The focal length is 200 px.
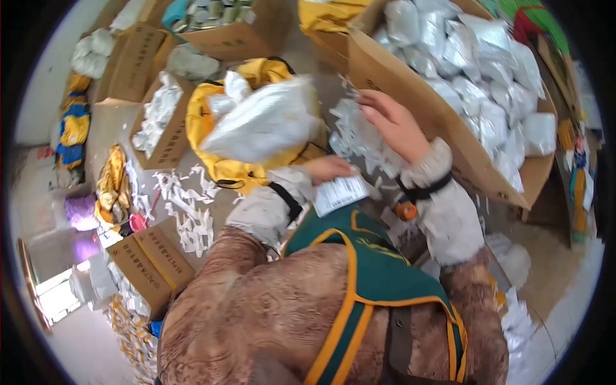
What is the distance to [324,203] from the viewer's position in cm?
48.3

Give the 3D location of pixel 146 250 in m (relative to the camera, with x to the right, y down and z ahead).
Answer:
(-1.550, 0.543, 1.330)

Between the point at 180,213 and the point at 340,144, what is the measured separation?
4.853 ft

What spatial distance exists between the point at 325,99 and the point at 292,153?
2.331ft

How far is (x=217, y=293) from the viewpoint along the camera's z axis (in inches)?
6.24

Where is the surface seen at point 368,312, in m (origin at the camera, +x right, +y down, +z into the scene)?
(0.058, 0.119, 0.163)

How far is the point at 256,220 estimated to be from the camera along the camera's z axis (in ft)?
1.156

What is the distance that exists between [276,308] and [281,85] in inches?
12.04

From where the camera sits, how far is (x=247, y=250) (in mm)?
279

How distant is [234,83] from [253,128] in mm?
453

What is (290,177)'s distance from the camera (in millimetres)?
403

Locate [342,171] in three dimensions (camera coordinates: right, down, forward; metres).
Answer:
(0.078, -0.050, 0.458)

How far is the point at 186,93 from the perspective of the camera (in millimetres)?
1046

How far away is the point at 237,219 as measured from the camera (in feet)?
1.128

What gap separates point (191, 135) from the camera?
2.192 feet

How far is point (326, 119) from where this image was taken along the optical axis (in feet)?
3.887
